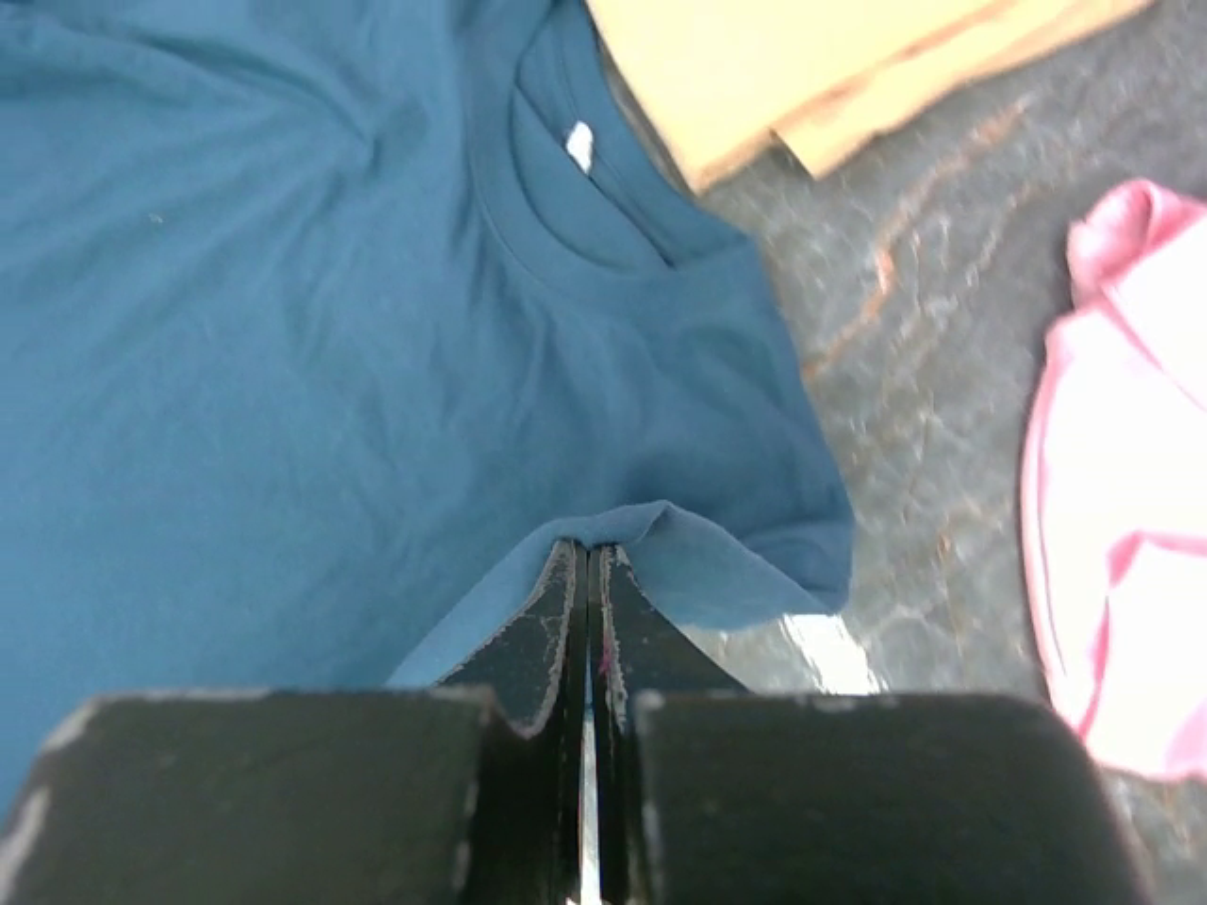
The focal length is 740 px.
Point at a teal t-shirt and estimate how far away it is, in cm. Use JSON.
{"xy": [370, 321], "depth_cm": 34.2}
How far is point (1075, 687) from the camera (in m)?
0.274
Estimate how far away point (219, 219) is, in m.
0.359
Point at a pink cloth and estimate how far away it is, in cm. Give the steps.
Location: (1117, 438)
Endpoints: (1114, 191), (1114, 766)
Apparent size = 766 − 191 = 575 px
True size ≈ 22.6 cm
Depth = focal length × true size / apparent size = 740 × 22.6 / 575 = 29.1 cm
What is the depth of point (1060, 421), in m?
0.286
